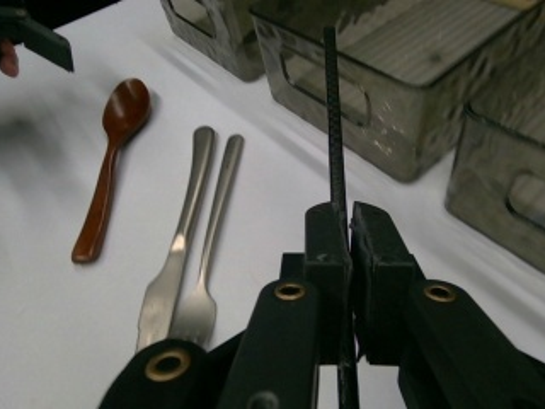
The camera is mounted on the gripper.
> Is distance camera to pixel (97, 169) smaller than 20 inches?
yes
> I want to know how far pixel (372, 239) is from the camera.
around 3.1 inches
> How far does pixel (503, 137) lie from the point of view of this shot?
around 6.0 inches
> What's the depth to pixel (390, 183)?
around 9.4 inches
